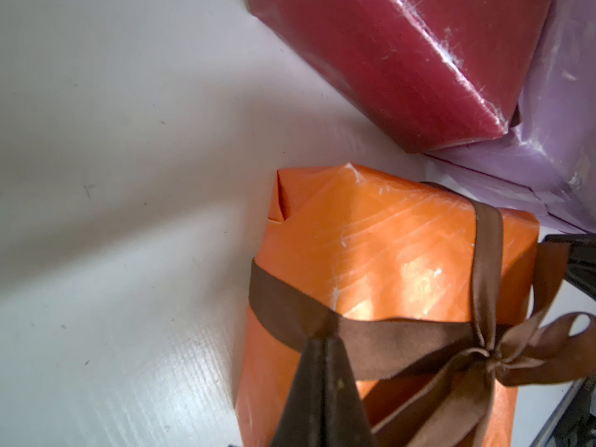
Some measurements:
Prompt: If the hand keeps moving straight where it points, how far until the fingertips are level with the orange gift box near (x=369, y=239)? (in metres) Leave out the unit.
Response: 0.029

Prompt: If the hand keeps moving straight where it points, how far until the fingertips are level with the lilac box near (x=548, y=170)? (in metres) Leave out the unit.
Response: 0.092

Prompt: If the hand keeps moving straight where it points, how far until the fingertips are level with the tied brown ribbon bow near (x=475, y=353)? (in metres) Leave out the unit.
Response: 0.023

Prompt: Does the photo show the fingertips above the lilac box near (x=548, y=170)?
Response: No.

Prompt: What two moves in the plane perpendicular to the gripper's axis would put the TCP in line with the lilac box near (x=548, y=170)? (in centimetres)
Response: 13.2 to the right, then 2.2 up

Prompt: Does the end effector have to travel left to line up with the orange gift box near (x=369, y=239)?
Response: No.

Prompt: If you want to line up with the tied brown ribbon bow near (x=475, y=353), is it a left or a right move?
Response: right

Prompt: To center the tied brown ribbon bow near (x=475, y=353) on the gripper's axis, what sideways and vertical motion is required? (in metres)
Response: 0.069 to the right, then 0.033 down

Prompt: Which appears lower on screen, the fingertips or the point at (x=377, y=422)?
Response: The point at (x=377, y=422).

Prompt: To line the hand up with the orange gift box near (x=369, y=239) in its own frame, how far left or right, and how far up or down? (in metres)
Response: 0.017 to the right, then 0.022 up

